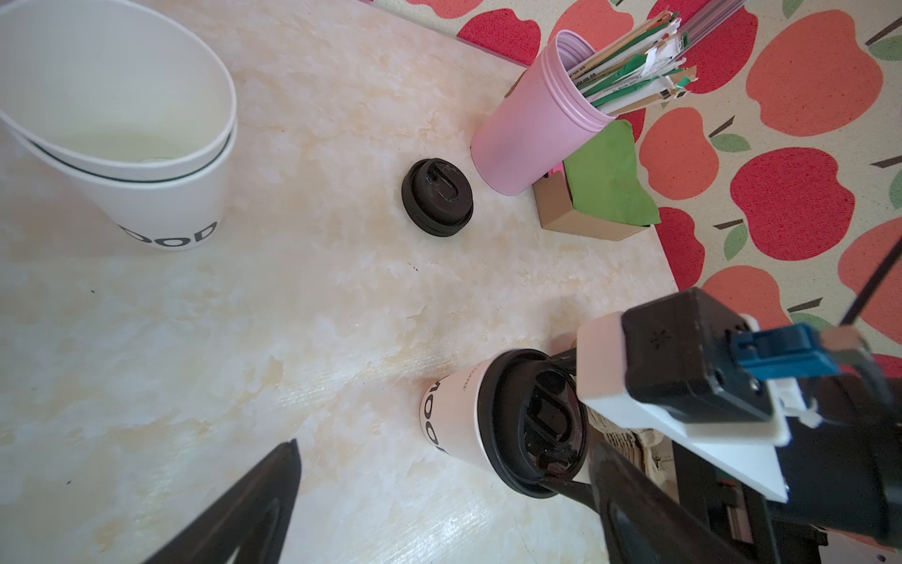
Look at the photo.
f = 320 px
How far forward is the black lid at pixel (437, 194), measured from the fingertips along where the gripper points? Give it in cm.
29.0 centimeters
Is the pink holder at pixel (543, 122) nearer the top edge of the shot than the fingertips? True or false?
true
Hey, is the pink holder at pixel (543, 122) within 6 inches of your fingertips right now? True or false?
false
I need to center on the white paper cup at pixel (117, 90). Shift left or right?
left
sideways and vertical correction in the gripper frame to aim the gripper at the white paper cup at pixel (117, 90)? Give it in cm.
19.4 centimeters to the left, 9.5 centimeters up
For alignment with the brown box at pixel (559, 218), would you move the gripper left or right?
right
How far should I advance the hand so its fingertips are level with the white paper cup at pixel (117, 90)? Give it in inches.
5.9 inches
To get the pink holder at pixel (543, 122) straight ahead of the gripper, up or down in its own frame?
up
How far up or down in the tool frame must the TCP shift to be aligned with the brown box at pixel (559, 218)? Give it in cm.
4.7 centimeters down
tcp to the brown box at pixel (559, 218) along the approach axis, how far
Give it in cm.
37.8 centimeters
